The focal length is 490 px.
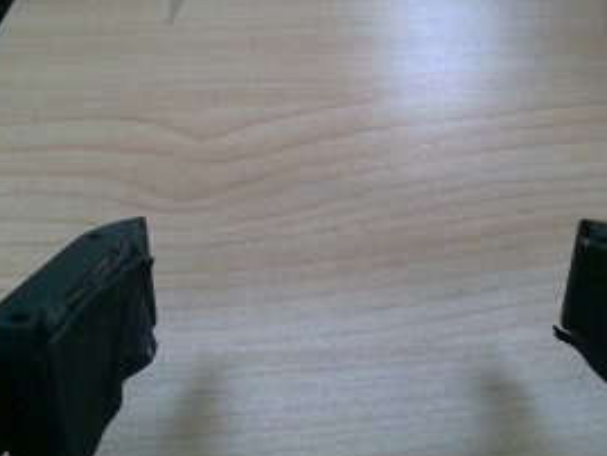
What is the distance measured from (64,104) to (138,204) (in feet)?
0.19

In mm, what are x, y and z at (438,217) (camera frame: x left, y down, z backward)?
(-39, -3, -140)

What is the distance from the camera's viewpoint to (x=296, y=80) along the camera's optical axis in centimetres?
17.8

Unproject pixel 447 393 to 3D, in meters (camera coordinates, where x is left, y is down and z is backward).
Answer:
(-0.033, 0.038, -0.111)

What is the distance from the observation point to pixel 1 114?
0.17 m

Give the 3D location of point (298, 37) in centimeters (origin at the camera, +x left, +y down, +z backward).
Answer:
(0.2, -7.5, -19.4)

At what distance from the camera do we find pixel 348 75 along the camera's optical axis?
179 millimetres

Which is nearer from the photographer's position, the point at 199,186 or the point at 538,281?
the point at 538,281

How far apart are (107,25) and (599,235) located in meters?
0.20

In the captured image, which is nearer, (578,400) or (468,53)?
(578,400)

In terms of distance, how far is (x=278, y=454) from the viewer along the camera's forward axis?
10.4cm

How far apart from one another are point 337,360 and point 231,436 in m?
0.03

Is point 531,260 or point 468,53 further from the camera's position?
point 468,53

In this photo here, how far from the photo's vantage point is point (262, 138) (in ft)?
0.53

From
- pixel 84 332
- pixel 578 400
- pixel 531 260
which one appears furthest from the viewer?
pixel 531 260

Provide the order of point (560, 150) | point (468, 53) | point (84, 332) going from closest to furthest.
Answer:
1. point (84, 332)
2. point (560, 150)
3. point (468, 53)

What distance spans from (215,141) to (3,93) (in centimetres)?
8.4

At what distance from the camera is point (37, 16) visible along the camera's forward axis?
0.21 m

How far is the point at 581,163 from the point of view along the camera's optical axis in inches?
5.94

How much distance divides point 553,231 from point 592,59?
86 millimetres

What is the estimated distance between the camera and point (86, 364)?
2.74 inches

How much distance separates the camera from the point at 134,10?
20.8 centimetres

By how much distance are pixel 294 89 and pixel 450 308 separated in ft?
0.32
